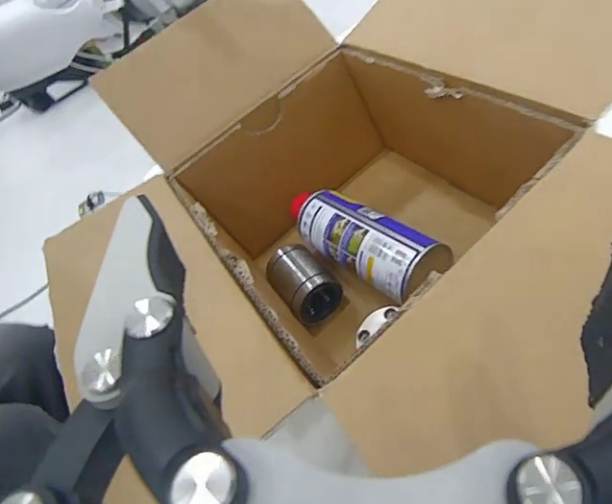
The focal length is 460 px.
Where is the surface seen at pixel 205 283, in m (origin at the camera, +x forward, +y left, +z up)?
(0.340, 0.072, -0.022)

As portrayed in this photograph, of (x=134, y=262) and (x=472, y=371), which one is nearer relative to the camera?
(x=134, y=262)

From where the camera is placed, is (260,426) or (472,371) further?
(260,426)

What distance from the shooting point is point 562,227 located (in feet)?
0.77

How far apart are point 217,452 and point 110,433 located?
0.112 feet

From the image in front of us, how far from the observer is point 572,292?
21.1 cm

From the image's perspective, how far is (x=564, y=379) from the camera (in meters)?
0.19

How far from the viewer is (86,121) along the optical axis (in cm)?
284.2

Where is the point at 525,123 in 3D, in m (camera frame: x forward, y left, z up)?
(0.312, -0.157, 0.091)

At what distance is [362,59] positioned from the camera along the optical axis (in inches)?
18.04

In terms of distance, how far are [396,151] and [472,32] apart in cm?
21.4

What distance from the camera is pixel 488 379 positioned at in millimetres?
211

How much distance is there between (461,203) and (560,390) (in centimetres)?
30.8

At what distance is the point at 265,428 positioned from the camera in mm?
252

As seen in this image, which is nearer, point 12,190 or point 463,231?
point 463,231

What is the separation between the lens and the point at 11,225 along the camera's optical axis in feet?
7.65

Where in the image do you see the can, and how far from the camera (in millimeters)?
(370, 245), 402 millimeters

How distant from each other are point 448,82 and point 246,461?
364 millimetres
